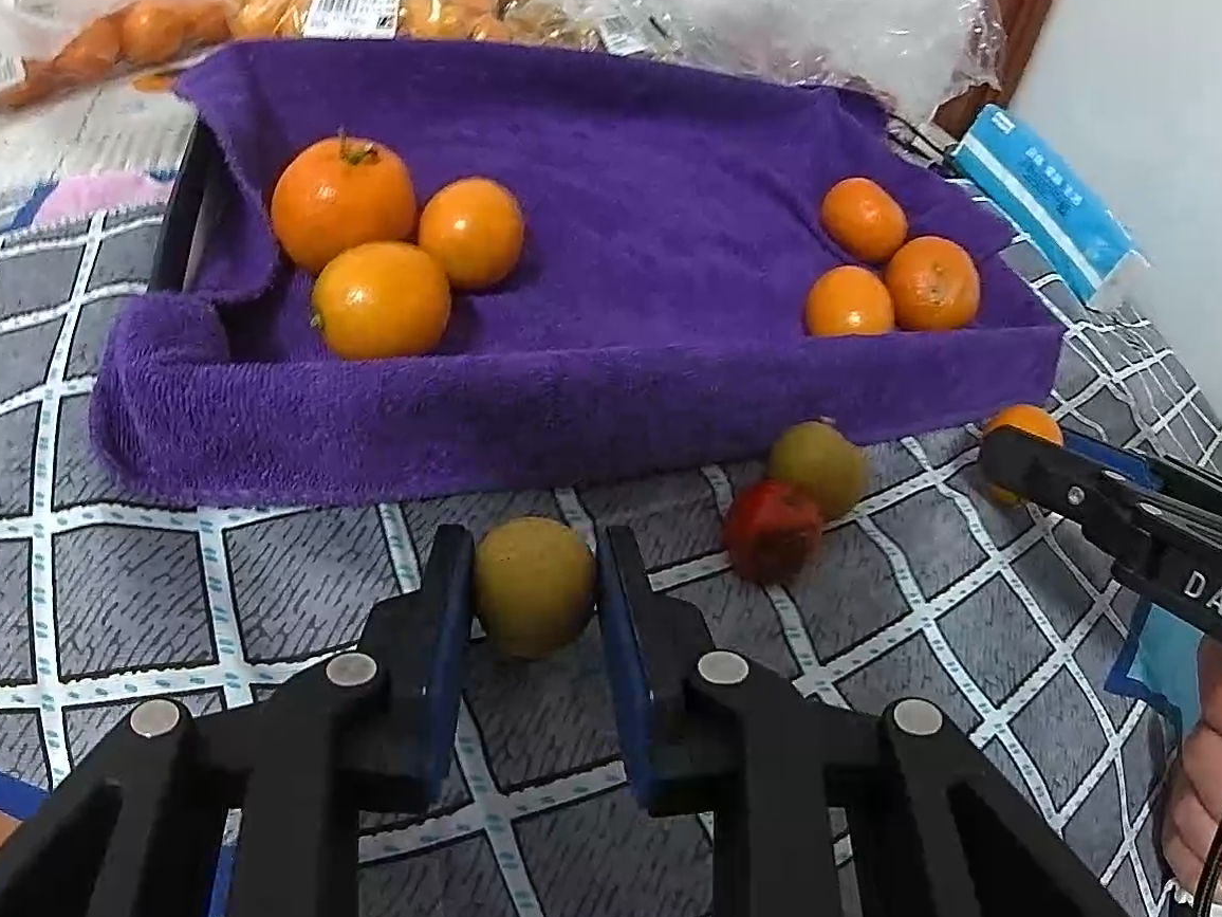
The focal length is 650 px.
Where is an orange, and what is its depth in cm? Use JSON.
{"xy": [382, 297], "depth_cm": 15.1}
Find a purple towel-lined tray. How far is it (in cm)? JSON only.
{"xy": [640, 326], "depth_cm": 20.0}
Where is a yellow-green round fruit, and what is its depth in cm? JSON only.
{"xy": [534, 569], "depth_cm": 10.7}
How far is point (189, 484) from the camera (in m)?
0.128
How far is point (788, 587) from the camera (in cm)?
14.9
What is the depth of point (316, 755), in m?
0.061
